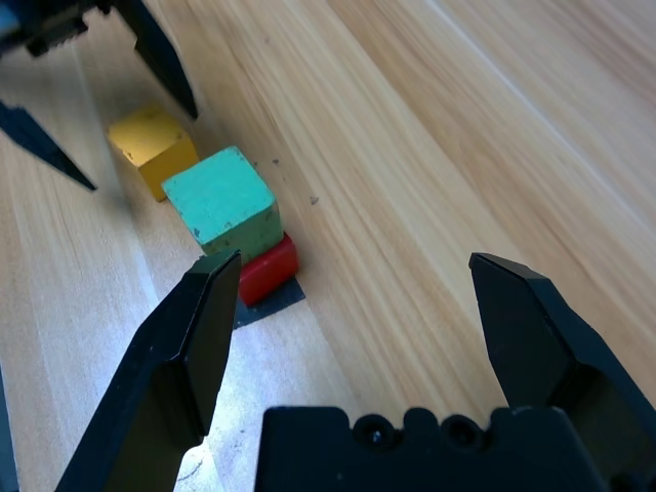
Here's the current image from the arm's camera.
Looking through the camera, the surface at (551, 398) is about 85 mm away.
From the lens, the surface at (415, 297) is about 248 mm away.
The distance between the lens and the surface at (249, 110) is 322 mm.
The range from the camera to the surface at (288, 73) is 343 mm.
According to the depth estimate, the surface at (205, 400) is 94 mm from the camera.
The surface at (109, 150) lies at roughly 304 mm from the camera.
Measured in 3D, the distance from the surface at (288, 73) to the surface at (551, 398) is 323 mm.
